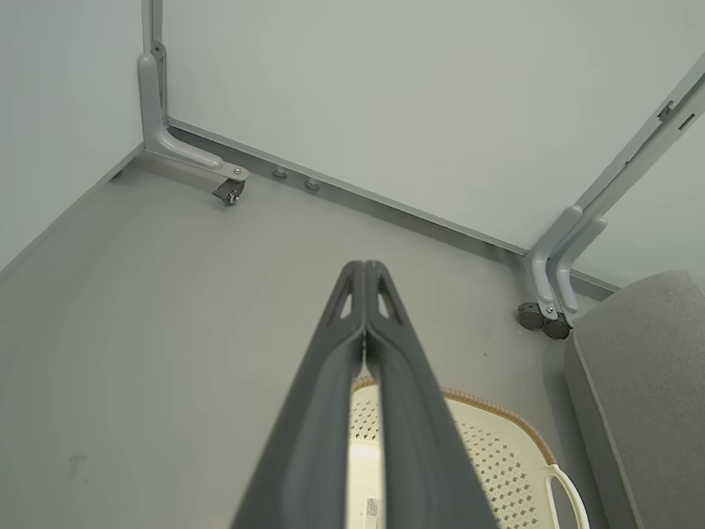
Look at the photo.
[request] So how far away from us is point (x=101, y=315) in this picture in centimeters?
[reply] 54.5
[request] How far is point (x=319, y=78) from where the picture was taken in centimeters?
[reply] 69.1
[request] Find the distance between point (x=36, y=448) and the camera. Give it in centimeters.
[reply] 41.8
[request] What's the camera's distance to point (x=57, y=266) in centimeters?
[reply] 57.1
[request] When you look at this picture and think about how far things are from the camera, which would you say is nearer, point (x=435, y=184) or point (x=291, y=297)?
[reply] point (x=291, y=297)
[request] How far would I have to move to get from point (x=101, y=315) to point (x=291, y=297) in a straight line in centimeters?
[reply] 30.2
